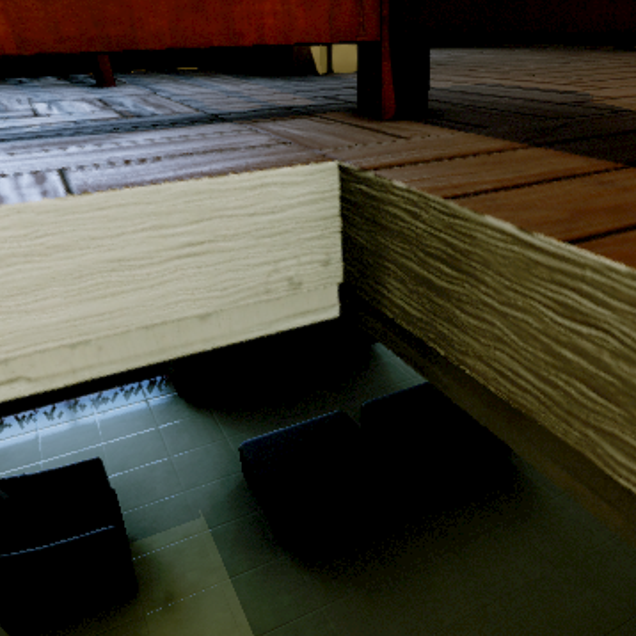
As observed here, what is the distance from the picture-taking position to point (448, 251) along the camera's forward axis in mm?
517

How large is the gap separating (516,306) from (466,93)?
3.24 ft

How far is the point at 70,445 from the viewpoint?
204 inches

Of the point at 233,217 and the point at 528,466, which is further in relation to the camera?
the point at 528,466

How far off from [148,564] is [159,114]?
3.55 metres

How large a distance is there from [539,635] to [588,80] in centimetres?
307

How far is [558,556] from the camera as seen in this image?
3.64 metres

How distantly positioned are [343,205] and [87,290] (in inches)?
11.8

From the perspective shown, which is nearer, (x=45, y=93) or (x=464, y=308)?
(x=464, y=308)

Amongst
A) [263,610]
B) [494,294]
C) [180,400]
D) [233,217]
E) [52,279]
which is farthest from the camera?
[180,400]

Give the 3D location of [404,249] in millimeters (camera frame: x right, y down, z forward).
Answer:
(90, -68, 587)

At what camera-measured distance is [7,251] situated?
0.57 meters

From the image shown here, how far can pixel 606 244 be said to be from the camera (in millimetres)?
385

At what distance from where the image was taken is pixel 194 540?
159 inches

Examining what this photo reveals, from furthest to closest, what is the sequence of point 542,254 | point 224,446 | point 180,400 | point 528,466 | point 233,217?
1. point 180,400
2. point 224,446
3. point 528,466
4. point 233,217
5. point 542,254

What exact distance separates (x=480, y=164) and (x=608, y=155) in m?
0.15

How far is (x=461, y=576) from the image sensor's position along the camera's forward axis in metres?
3.57

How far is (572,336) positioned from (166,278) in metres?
0.43

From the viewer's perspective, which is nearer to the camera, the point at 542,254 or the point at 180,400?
the point at 542,254

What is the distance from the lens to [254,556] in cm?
385

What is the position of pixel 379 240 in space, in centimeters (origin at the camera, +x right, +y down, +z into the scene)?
(7, -8, 63)

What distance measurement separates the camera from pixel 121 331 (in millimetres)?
647

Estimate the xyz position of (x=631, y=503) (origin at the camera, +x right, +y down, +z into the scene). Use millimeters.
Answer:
(226, 134, 383)
